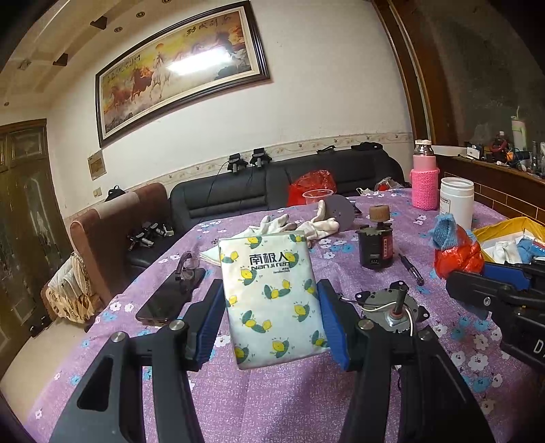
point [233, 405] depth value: 14 centimeters
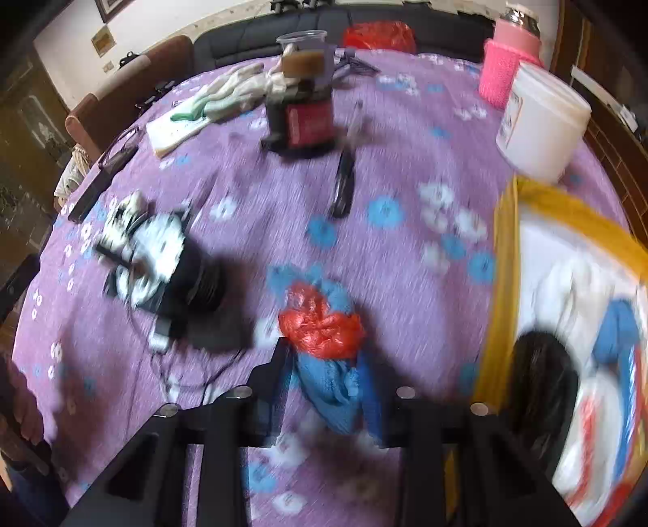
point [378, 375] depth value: 9 centimeters
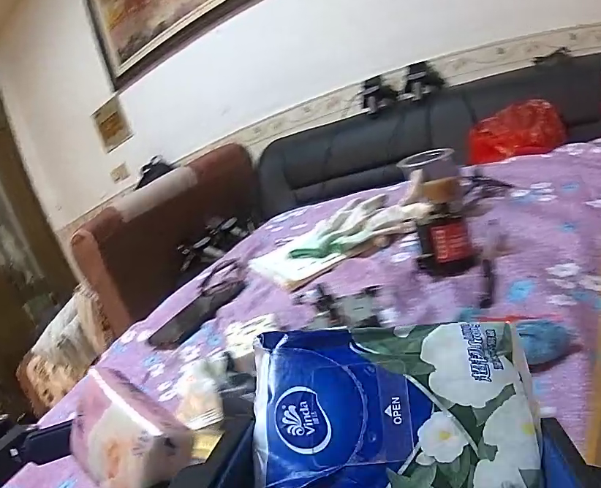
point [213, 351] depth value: 50 centimeters
